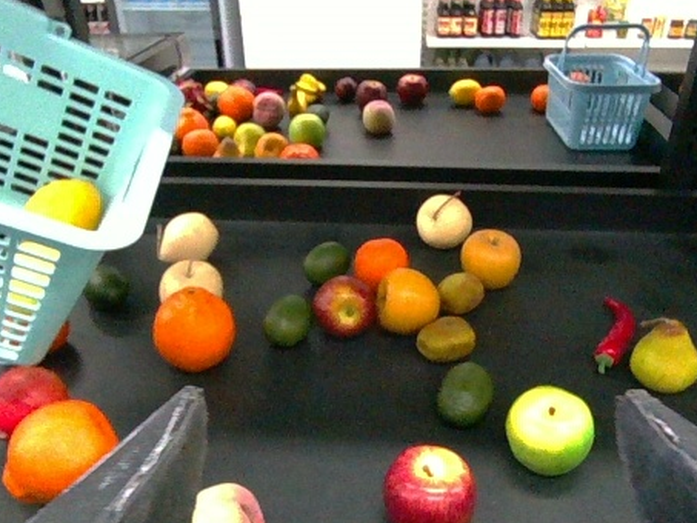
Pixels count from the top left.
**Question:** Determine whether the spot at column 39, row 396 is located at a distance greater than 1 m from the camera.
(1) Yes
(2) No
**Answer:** (2)

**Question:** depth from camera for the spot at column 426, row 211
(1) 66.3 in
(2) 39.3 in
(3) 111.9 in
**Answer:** (2)

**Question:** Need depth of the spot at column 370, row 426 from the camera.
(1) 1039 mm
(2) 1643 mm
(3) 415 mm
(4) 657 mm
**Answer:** (4)

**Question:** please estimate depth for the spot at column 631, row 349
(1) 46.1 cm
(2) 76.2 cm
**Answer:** (2)

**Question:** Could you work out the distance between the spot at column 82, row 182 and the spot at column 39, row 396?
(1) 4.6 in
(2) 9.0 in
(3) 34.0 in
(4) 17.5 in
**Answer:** (2)

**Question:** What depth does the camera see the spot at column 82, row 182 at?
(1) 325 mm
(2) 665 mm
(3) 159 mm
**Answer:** (2)

